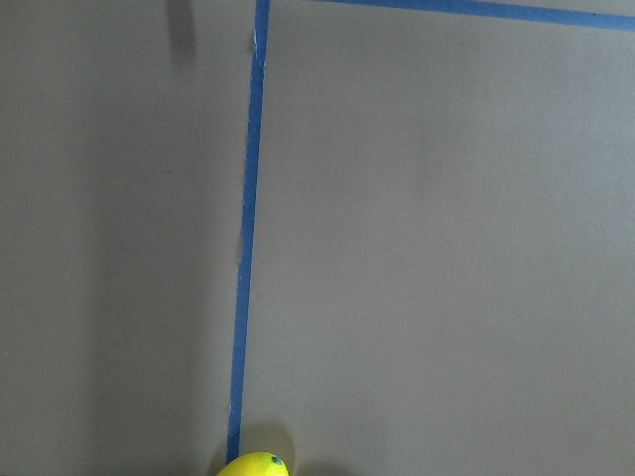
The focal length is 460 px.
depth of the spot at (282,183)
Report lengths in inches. 13.7 inches
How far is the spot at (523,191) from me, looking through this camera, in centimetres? 35.4 centimetres
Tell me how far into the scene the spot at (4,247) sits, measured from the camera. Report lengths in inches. 13.7 inches
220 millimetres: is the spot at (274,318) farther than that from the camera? yes
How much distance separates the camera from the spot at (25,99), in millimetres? 337 millimetres
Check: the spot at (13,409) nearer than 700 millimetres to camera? yes
